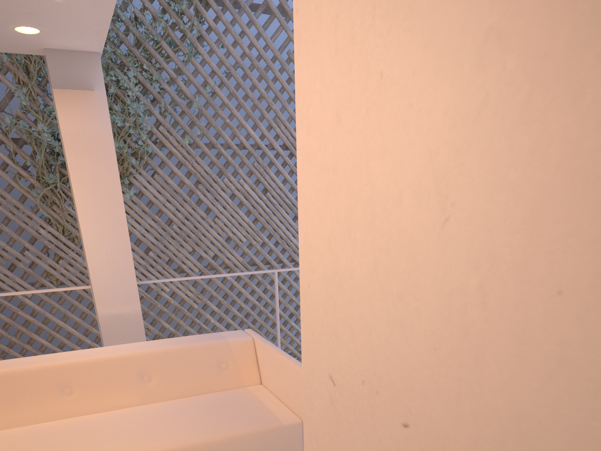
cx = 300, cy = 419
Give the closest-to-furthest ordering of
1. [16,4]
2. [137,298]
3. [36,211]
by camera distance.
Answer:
1. [16,4]
2. [137,298]
3. [36,211]

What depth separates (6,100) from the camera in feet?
8.54

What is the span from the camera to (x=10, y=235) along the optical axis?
109 inches

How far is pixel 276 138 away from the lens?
11.2 feet

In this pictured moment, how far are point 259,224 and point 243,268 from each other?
1450 mm

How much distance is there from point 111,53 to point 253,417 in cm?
255

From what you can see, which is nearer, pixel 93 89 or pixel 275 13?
pixel 93 89

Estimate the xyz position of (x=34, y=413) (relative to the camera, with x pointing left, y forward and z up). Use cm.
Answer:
(74, 135, 2)

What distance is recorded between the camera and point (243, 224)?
344cm

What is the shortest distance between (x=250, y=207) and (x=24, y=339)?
2406 mm

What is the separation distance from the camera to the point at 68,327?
10.2ft

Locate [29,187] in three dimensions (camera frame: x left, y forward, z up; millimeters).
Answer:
(1567, 2788, 1343)

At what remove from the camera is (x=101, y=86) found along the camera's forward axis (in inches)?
57.7

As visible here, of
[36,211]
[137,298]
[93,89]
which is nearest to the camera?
[93,89]

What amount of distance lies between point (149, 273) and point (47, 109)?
1004 millimetres

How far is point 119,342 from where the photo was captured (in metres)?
1.77

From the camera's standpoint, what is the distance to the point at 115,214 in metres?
1.61

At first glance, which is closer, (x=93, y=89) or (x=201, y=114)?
(x=93, y=89)

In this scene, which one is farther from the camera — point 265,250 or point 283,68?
point 265,250

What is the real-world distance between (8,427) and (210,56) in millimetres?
2862

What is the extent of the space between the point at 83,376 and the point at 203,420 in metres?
0.39

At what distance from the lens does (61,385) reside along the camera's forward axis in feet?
4.51

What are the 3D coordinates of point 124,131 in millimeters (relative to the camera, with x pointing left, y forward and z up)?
(1022, 2807, 1673)
